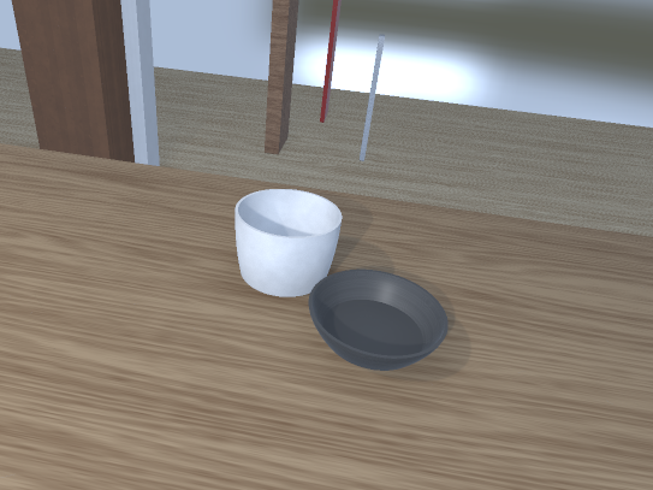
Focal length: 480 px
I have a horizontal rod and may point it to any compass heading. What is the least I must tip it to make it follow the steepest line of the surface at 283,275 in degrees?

83 deg

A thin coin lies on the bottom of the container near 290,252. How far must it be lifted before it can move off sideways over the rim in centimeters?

6.6 centimeters

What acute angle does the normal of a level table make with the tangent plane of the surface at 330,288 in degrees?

25 deg

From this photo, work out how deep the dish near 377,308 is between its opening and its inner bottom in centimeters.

2.6 centimeters

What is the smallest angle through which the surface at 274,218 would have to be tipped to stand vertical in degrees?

5 deg

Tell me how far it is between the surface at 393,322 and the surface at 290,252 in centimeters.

11.9 centimeters

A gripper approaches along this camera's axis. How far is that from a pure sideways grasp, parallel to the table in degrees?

30 deg

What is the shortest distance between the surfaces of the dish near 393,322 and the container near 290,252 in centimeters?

1.2 centimeters

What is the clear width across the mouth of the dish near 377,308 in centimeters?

11.8 centimeters

